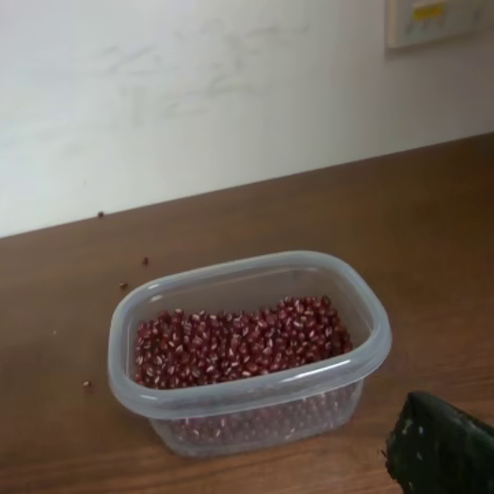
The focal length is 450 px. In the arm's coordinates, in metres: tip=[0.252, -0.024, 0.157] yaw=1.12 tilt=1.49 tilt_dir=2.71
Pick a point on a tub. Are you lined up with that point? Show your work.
Tub: pixel (253, 415)
Where the gripper would land if lowered vertically: below the picture
Offset right in the picture ≈ 0.011 m
Offset up in the picture ≈ 0.101 m
Picture right, in the arm's axes = (cos(yaw), sin(yaw)) = (cos(1.12), sin(1.12)) = (0.436, 0.900)
Picture up, in the arm's axes = (-sin(yaw), cos(yaw)) = (-0.900, 0.436)
Move = offset right × picture right + offset up × picture up = 0.011 × (0.436, 0.900) + 0.101 × (-0.900, 0.436) = (-0.086, 0.054) m
Target = tip + move = (0.252, -0.024) + (-0.086, 0.054) = (0.166, 0.030) m
Length of the move = √((-0.086)² + 0.054²) = 0.102 m
Lined up (within 0.02 m)? 0.102 ≥ 0.02, so no
